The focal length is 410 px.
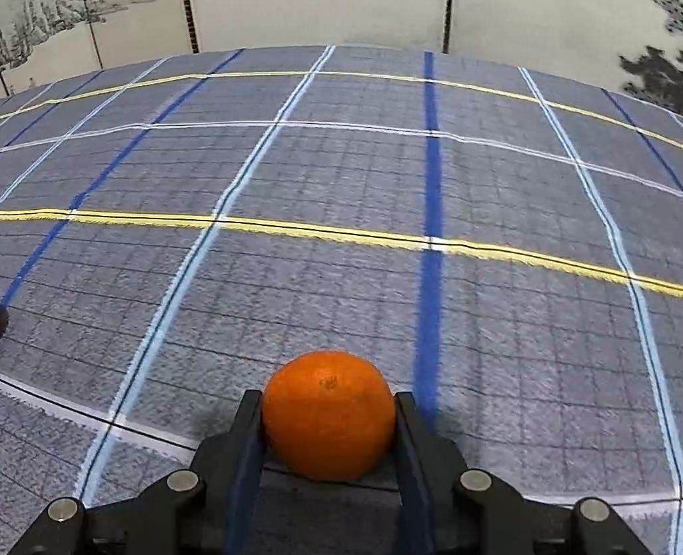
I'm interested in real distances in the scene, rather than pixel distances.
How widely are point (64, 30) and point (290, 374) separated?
4.382 feet

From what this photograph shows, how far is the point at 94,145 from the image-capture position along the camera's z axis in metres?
0.269

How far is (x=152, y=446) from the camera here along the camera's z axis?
4.61 inches

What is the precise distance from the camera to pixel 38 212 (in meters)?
0.214

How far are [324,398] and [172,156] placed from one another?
0.694ft

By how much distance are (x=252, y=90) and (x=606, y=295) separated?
0.981 feet

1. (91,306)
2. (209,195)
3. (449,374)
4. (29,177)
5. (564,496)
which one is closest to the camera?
(564,496)

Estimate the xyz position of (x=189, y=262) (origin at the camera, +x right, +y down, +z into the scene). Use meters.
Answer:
(-0.068, -0.007, 0.176)

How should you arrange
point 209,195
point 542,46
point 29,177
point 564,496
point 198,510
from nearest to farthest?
point 198,510, point 564,496, point 209,195, point 29,177, point 542,46

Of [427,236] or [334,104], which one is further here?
[334,104]

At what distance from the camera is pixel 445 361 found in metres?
0.139

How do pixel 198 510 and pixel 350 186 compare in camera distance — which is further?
pixel 350 186

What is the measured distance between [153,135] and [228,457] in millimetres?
262

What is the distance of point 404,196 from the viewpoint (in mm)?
204

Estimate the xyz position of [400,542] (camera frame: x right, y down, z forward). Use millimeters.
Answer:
(17, 75, 98)

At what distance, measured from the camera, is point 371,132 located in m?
0.253

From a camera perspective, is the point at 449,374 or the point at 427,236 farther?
the point at 427,236

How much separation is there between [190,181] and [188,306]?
9.5 cm

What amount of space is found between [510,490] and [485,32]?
2.438ft

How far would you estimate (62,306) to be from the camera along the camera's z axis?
15.9 cm

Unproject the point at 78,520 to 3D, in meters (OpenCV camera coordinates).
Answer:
(-0.050, 0.046, 0.056)

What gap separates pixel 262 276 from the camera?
16.8 centimetres

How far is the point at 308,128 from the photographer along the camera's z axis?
25.7 centimetres
